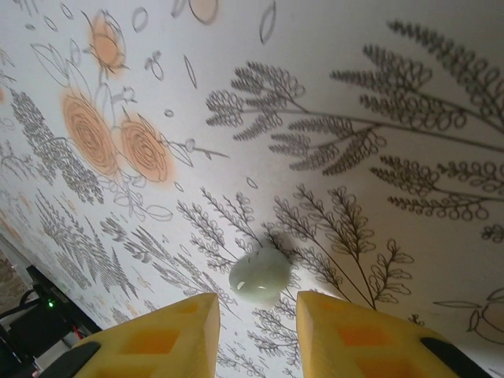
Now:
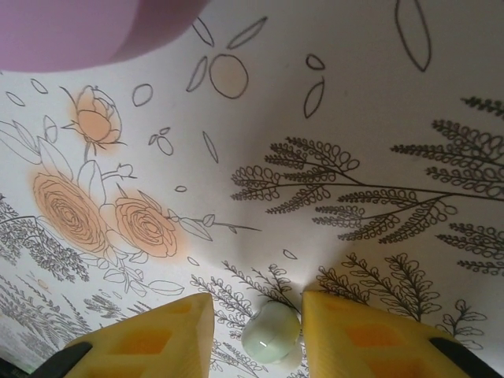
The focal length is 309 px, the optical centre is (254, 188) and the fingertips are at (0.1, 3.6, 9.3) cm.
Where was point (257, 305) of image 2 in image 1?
[227, 235]
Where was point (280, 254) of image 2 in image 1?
[244, 182]
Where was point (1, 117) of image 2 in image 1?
[41, 41]
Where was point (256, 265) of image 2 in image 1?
[226, 193]
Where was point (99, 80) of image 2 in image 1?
[108, 6]
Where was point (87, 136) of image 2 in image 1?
[101, 60]
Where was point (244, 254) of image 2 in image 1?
[217, 181]
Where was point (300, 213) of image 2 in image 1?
[259, 141]
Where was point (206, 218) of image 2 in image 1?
[188, 143]
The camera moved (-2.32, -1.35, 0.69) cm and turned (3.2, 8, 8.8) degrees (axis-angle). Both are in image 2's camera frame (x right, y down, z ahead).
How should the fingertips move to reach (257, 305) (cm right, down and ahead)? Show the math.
In image 1: (227, 235)
Lens distortion: small
Corrected for the turn = (227, 235) rotated by (-3.2, -8, -8.8) degrees = (192, 261)
Parallax in x = 192 - 257 = -65 px
Pixels from centre = 192 - 254 = -62 px
Depth = (focal length × move right - pixels from centre × move ahead) / parallax = (309 × (-2.32) - (-62) × 0.69) / (-65) = (-716.88 - (-42.78)) / (-65) = -674.1 / (-65) = 10.4 cm
Right of the camera = (x - centre x) × depth / focal length = (257 - 254) × 10.4 / 309 = 0.1 cm
Down from the camera = (y - centre y) × depth / focal length = (305 - 188) × 10.4 / 309 = 3.9 cm
From the fingertips = (right, down, depth) - fingertips = (0.1, 3.9, 10.4) - (0.1, 3.6, 9.3) = (0.0, 0.3, 1.1) cm
Would the fingertips close on that exact spot? maybe
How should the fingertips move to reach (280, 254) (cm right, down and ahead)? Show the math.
In image 1: (244, 182)
Lens distortion: small
Corrected for the turn = (244, 182) rotated by (-3.2, -8, -8.8) degrees = (201, 204)
Parallax in x = 201 - 280 = -79 px
Pixels from centre = 201 - 254 = -53 px
Depth = (focal length × move right - pixels from centre × move ahead) / parallax = (309 × (-2.32) - (-53) × 0.69) / (-79) = (-716.88 - (-36.57)) / (-79) = -680.31 / (-79) = 8.6 cm
Right of the camera = (x - centre x) × depth / focal length = (280 - 254) × 8.6 / 309 = 0.7 cm
Down from the camera = (y - centre y) × depth / focal length = (254 - 188) × 8.6 / 309 = 1.8 cm
From the fingertips = (right, down, depth) - fingertips = (0.7, 1.8, 8.6) - (0.1, 3.6, 9.3) = (0.6, -1.8, -0.7) cm
Would the fingertips close on that exact spot? no
